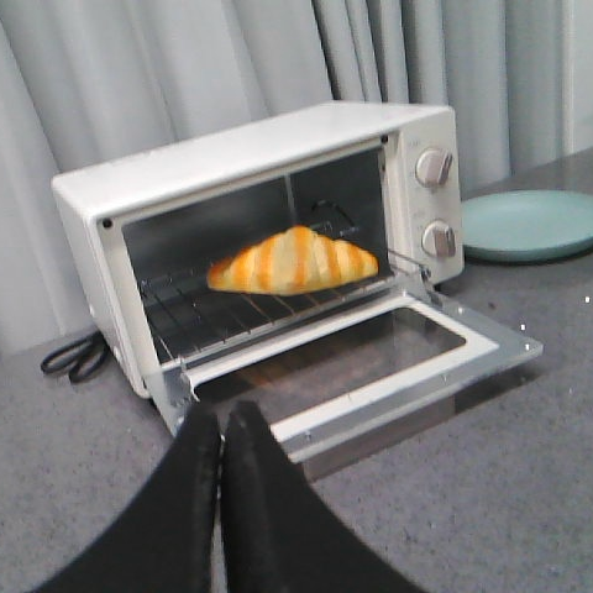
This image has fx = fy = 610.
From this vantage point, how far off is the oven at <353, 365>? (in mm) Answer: 556 millimeters
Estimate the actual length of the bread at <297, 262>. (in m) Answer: 0.141 meters
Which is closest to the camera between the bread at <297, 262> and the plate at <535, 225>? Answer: the bread
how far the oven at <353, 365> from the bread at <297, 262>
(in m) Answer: 0.113 meters
